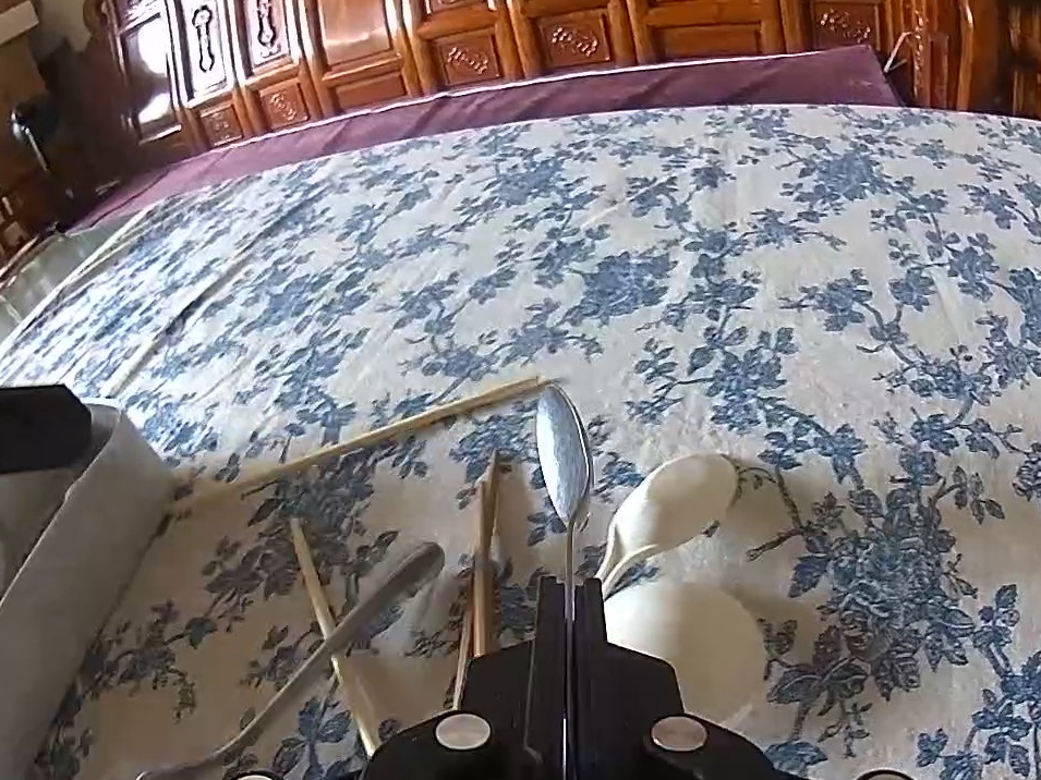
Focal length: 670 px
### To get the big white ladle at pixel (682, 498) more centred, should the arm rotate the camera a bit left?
no

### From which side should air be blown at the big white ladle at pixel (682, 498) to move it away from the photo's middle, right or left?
left

